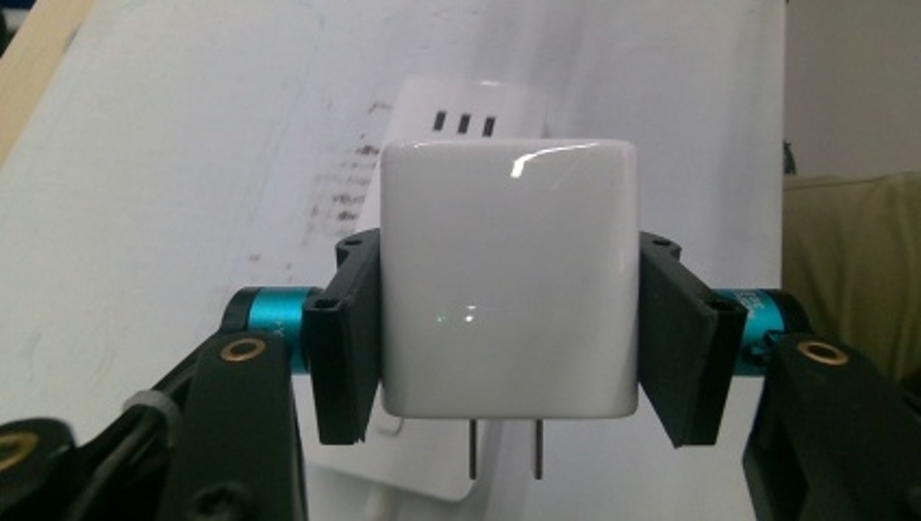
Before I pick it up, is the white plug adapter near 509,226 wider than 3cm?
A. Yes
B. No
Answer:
A
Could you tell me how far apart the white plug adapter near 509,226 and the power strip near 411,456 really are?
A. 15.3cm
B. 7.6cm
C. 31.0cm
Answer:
A
